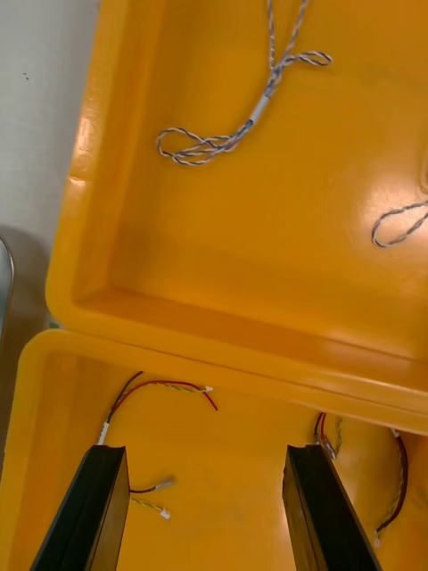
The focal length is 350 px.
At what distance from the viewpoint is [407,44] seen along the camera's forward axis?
255 millimetres

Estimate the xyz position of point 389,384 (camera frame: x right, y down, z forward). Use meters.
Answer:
(0.120, 0.065, 0.229)

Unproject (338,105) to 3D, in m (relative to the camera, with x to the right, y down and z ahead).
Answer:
(0.099, -0.134, 0.261)

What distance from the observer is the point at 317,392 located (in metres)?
0.228

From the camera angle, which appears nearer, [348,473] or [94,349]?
[94,349]

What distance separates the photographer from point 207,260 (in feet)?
0.914

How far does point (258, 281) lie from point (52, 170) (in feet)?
0.594

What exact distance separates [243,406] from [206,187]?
0.596ft

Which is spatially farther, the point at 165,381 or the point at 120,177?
the point at 165,381

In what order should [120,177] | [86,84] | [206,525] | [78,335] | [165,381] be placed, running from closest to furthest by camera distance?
[86,84], [78,335], [120,177], [165,381], [206,525]

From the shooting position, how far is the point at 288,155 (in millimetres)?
266

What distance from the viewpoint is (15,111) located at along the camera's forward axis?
26.2 cm

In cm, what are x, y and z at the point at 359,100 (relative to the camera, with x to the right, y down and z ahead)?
(11.5, -13.8, 26.0)

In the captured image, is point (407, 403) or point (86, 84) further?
point (407, 403)

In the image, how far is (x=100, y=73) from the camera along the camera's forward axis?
0.197 metres

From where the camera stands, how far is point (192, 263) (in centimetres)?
27.9

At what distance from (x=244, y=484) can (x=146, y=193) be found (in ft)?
0.856

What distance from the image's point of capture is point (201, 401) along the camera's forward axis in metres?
0.296

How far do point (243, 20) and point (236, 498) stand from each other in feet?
1.263

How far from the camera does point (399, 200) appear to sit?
10.69 inches

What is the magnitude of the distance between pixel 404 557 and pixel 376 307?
0.214 m

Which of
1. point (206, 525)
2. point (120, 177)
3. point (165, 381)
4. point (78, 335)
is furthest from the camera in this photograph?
point (206, 525)

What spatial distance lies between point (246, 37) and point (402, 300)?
0.235 metres
